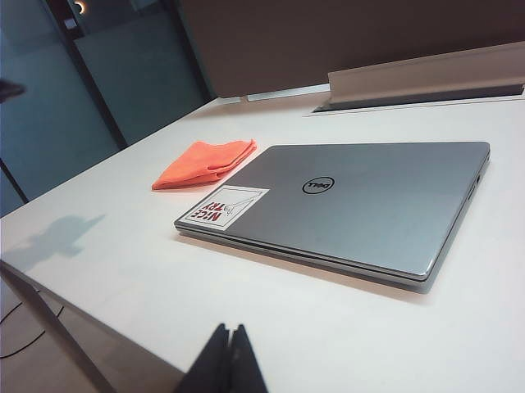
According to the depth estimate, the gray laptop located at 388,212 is 37cm from the camera.
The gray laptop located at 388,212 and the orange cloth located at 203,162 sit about 40cm from each other.
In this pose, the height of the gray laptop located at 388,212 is 2cm.
